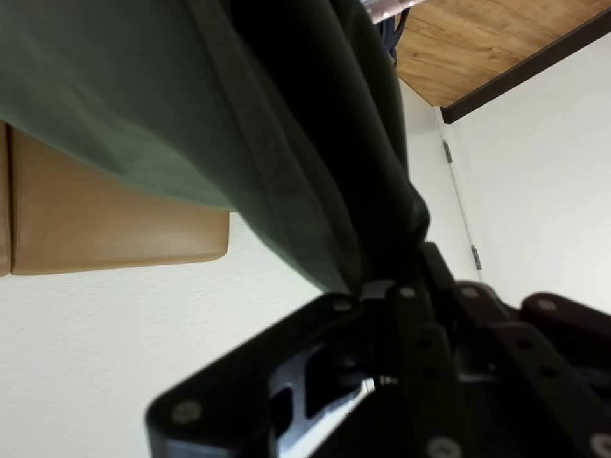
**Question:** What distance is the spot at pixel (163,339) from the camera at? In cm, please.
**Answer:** 145.8 cm

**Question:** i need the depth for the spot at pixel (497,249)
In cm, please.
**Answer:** 232.4 cm

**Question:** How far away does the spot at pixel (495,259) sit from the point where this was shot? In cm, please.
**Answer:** 232.7 cm

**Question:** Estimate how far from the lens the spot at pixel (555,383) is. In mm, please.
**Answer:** 84 mm

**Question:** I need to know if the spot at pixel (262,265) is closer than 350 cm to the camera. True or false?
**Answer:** true

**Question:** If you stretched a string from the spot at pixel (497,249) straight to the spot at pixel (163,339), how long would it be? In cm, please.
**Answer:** 167.0 cm

